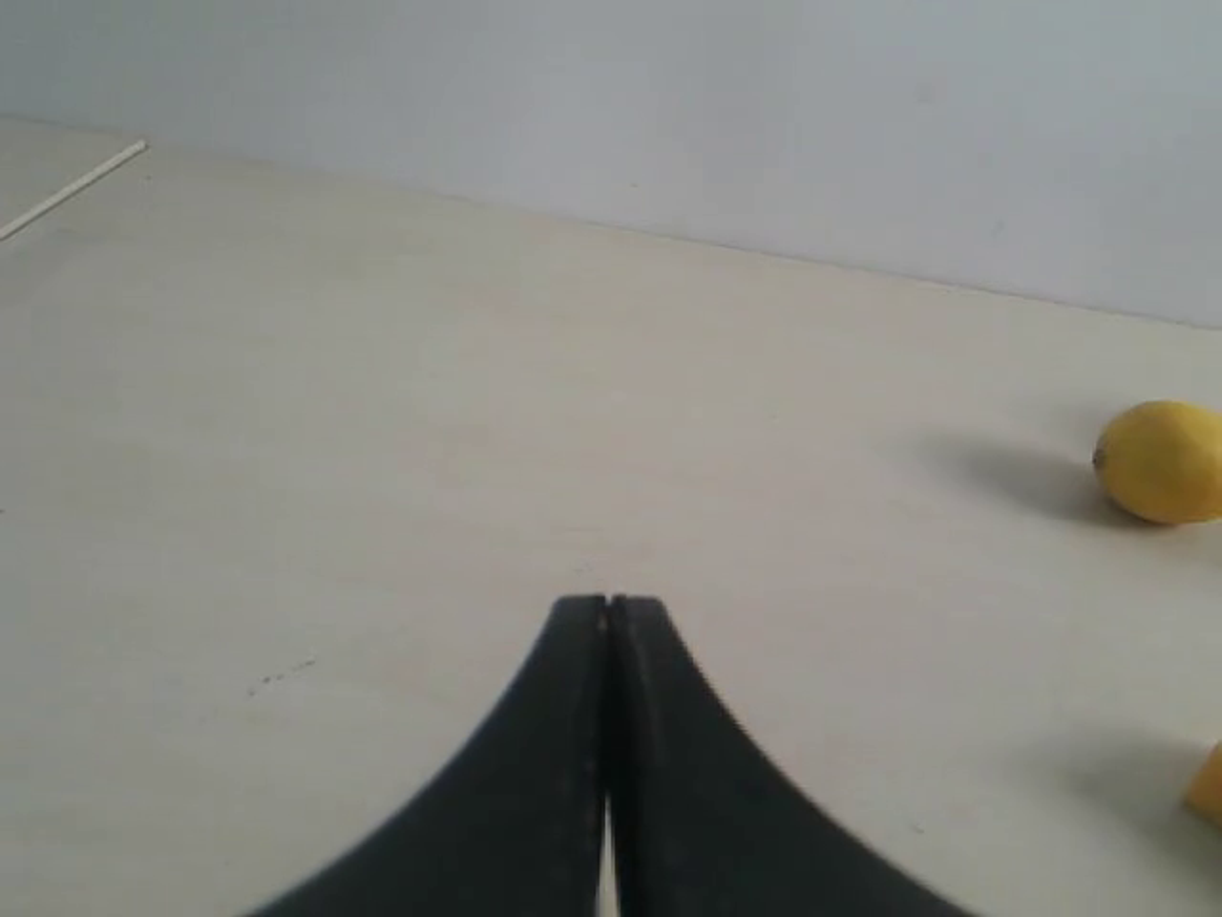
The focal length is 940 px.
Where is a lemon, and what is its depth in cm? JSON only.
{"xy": [1161, 459], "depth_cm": 43.7}
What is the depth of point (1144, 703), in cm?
36.6
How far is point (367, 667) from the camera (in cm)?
32.9
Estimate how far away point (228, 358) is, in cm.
47.2
